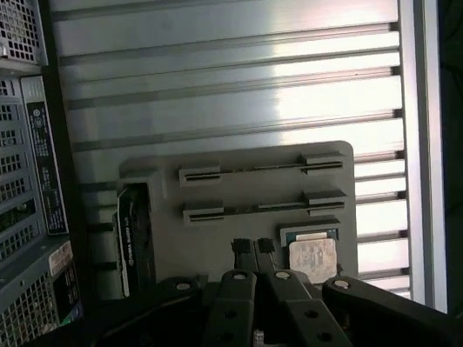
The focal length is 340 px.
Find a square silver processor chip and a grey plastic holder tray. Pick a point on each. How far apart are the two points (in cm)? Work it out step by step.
Square silver processor chip: at (312, 256), depth ~ 31.4 cm
Grey plastic holder tray: at (211, 198), depth ~ 31.7 cm
Offset in the image plane ~ 10.6 cm
Depth offset = 31.7 - 31.4 = 0.3 cm
Distance = sqrt(offset in the image plane**2 + depth offset**2) = sqrt(10.6**2 + 0.3**2) = 10.6 cm
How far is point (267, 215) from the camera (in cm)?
32.1
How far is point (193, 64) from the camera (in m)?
0.311
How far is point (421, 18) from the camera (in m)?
0.314
